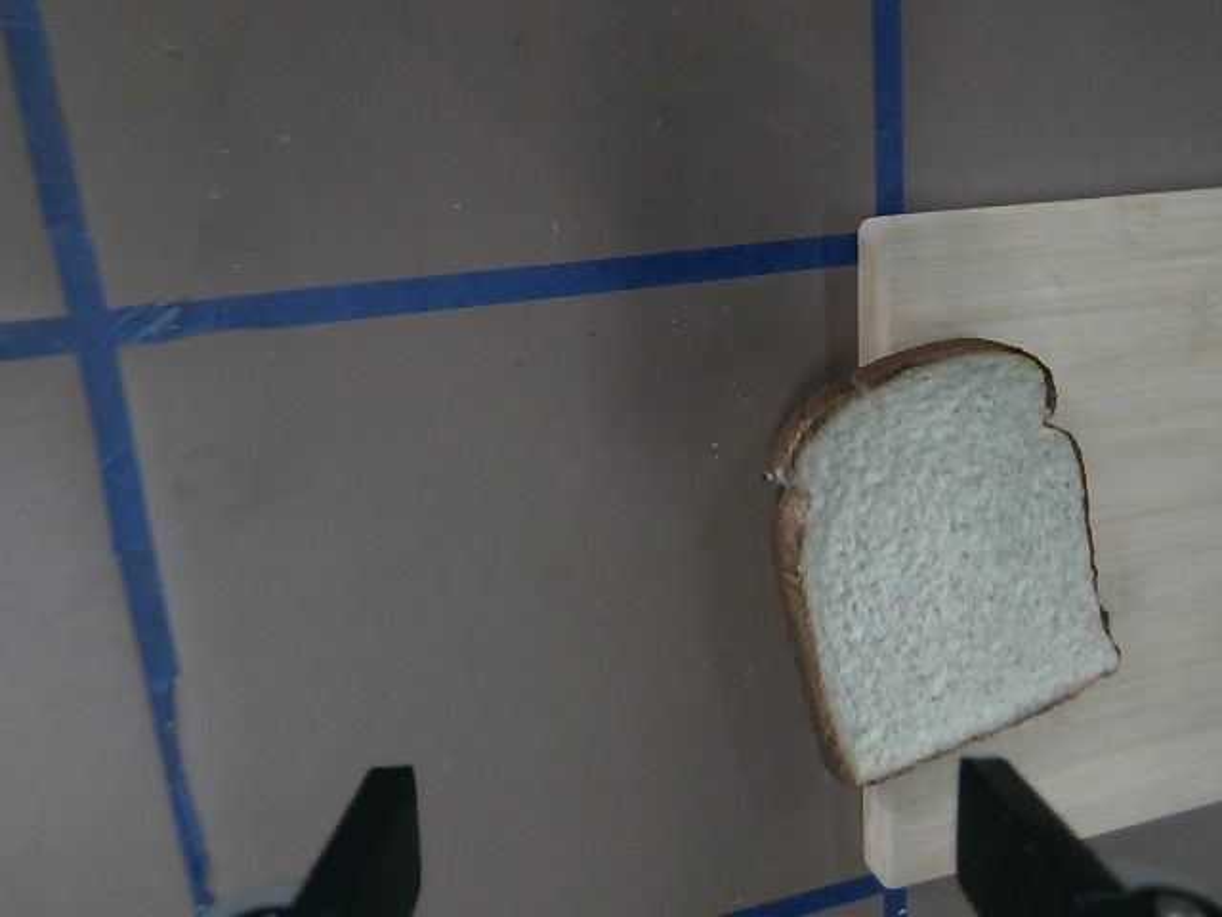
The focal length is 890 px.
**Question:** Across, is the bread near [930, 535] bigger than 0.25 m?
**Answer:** No.

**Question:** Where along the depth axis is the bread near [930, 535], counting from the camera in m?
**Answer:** About 0.282 m.

